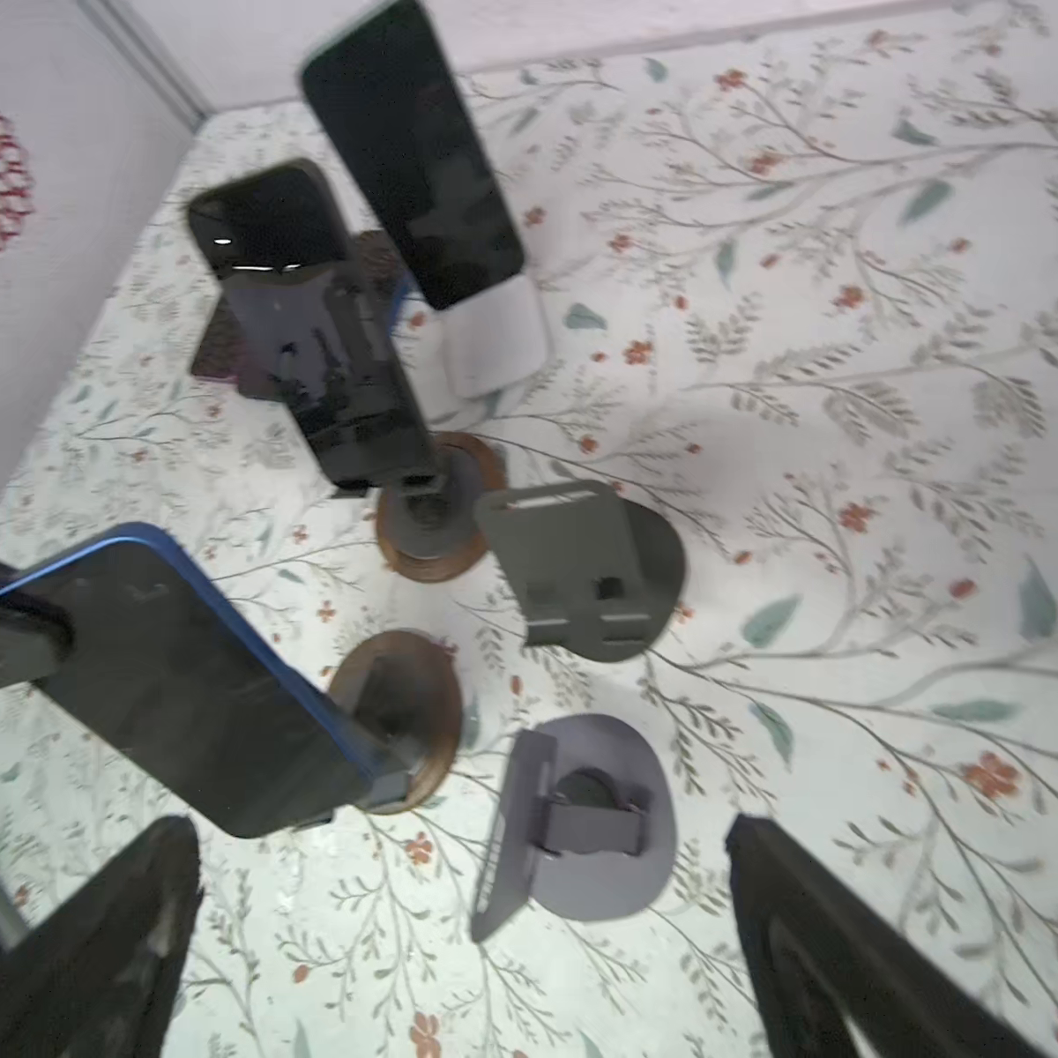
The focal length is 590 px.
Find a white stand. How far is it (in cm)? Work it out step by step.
Location: (498, 346)
Opposite edges: (444, 362), (544, 315)
Apparent size = √((544 − 444)² + (362 − 315)²) = 110 px
Actual size ≈ 7.2 cm
Depth = focal length × actual size / apparent size = 590 × 7.2 / 110 = 38.6 cm
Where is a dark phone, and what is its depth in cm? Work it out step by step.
Location: (380, 93)
Opposite edges: (359, 184), (474, 129)
Apparent size = √((474 − 359)² + (184 − 129)²) = 127 px
Actual size ≈ 6.7 cm
Depth = focal length × actual size / apparent size = 590 × 6.7 / 127 = 31.1 cm
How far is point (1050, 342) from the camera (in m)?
0.263
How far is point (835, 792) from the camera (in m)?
0.244
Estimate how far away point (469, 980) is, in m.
0.280
